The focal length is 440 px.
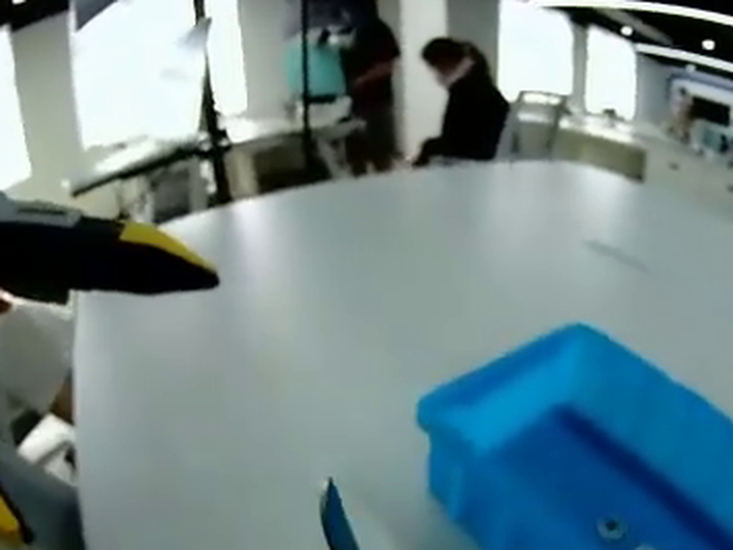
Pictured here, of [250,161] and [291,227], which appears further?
[250,161]

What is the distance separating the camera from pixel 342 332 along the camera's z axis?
0.33 m

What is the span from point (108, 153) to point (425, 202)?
3760mm

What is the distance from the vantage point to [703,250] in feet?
1.74

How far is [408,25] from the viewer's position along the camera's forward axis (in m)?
3.59

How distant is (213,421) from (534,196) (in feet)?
2.10

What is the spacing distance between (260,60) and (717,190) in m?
3.85

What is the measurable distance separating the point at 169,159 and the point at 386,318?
59.8 cm

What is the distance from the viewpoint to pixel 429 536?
16.5 cm

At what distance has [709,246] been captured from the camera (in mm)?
551

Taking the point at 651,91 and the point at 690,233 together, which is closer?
the point at 690,233

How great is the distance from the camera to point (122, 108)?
3.28 metres

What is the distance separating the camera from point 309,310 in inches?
14.25

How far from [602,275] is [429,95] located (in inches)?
142.44

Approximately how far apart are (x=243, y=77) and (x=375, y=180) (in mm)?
3698

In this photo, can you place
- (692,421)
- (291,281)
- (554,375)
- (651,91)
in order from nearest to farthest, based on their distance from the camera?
(692,421)
(554,375)
(291,281)
(651,91)

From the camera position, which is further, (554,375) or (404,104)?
(404,104)

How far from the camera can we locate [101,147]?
330.9cm

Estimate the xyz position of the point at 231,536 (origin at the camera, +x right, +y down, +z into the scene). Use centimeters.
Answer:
(-6.5, 11.7, 16.8)

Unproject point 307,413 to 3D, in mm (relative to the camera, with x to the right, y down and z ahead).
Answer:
(-35, 80, 246)

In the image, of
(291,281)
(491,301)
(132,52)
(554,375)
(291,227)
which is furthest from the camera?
(132,52)

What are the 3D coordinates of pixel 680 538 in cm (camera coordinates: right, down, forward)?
(15.4, 11.6, 14.1)

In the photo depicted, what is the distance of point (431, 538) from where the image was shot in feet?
0.54
